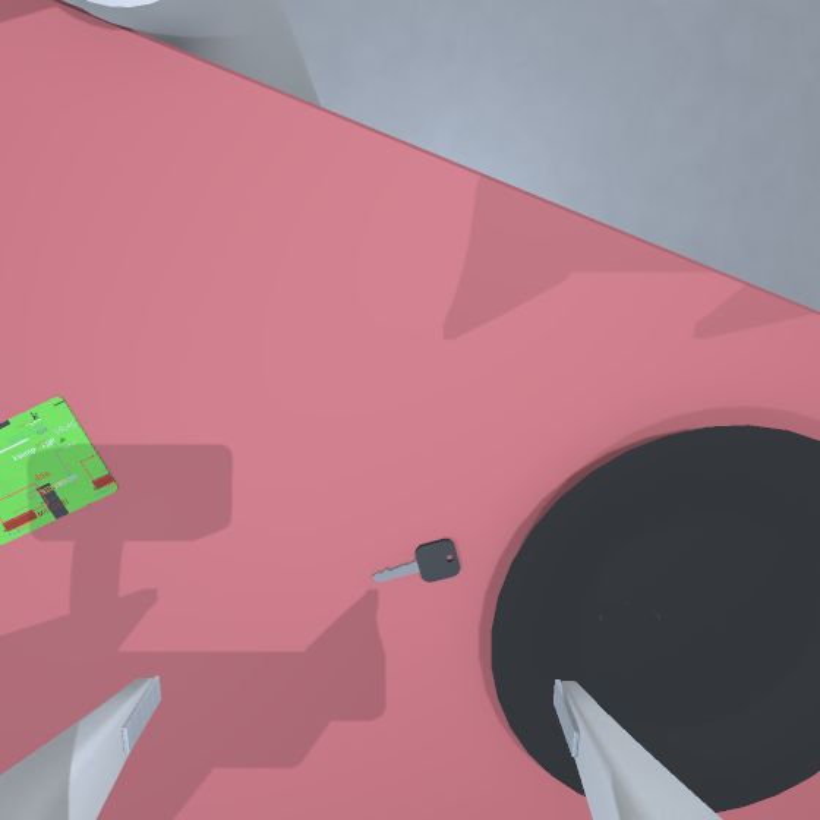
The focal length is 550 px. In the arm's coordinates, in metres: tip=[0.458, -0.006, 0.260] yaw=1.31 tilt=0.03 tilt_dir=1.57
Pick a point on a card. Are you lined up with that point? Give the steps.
Card: at (47, 469)
Where the gripper would land: (374, 464)
Error right in the image: about -0.162 m
Error up in the image: about -0.003 m
Image right, in the arm's axes = (cos(yaw), sin(yaw)) = (cos(1.31), sin(1.31)) = (0.258, 0.966)
Image up, in the arm's axes = (-sin(yaw), cos(yaw)) = (-0.966, 0.258)
Move = error right * image right + error up * image up = -0.162 * (0.258, 0.966) + (-0.003) * (-0.966, 0.258) = (-0.039, -0.157) m
Goal = tip + move = (0.458, -0.006) + (-0.039, -0.157) = (0.419, -0.163) m
Distance to move = sqrt((-0.039)^2 + (-0.157)^2) = 0.162 m
Lined up (within 0.02 m)? 0.162 >= 0.02, so no
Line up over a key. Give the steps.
Key: at (426, 563)
Where the gripper would land: (374, 464)
Error right in the image: about 0.028 m
Error up in the image: about -0.054 m
Image right, in the arm's axes = (cos(yaw), sin(yaw)) = (cos(1.31), sin(1.31)) = (0.258, 0.966)
Image up, in the arm's axes = (-sin(yaw), cos(yaw)) = (-0.966, 0.258)
Move = error right * image right + error up * image up = 0.028 * (0.258, 0.966) + (-0.054) * (-0.966, 0.258) = (0.059, 0.013) m
Goal = tip + move = (0.458, -0.006) + (0.059, 0.013) = (0.517, 0.007) m
Distance to move = sqrt(0.059^2 + 0.013^2) = 0.060 m
Lined up before the move (within 0.02 m)? 0.060 >= 0.02, so no
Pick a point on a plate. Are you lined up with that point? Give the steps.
Plate: at (677, 611)
Where the gripper would land: (374, 464)
Error right in the image: about 0.166 m
Error up in the image: about -0.082 m
Image right, in the arm's axes = (cos(yaw), sin(yaw)) = (cos(1.31), sin(1.31)) = (0.258, 0.966)
Image up, in the arm's axes = (-sin(yaw), cos(yaw)) = (-0.966, 0.258)
Move = error right * image right + error up * image up = 0.166 * (0.258, 0.966) + (-0.082) * (-0.966, 0.258) = (0.122, 0.139) m
Goal = tip + move = (0.458, -0.006) + (0.122, 0.139) = (0.580, 0.133) m
Distance to move = sqrt(0.122^2 + 0.139^2) = 0.185 m
Lined up (within 0.02 m)? 0.185 >= 0.02, so no
